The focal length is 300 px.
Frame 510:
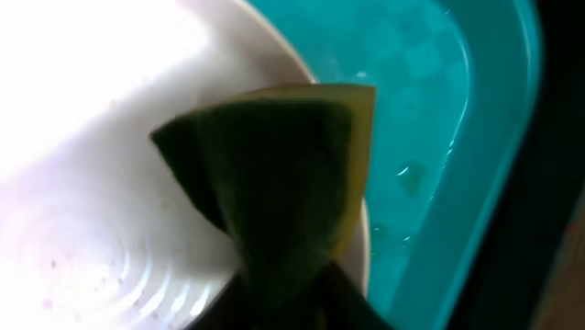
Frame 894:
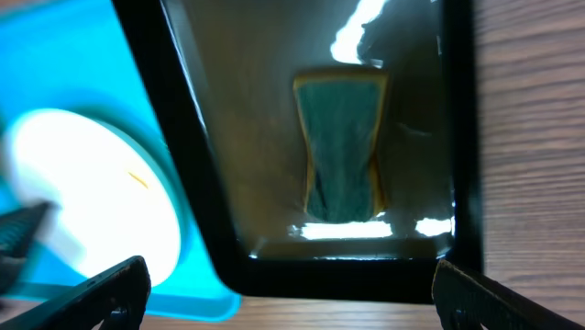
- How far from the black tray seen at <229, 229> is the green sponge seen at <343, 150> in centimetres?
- 13 centimeters
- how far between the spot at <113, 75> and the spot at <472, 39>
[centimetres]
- 26 centimeters
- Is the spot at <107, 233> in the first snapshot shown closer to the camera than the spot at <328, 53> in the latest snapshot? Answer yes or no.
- yes
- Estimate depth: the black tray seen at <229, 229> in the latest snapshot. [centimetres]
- 26 centimeters
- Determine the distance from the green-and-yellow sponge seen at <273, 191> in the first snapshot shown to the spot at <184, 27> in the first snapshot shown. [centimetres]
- 5 centimeters
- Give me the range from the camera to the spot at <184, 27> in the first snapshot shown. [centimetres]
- 9 centimeters
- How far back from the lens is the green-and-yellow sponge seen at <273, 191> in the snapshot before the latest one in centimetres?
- 8 centimeters
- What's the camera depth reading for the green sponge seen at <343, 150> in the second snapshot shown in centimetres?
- 19 centimeters
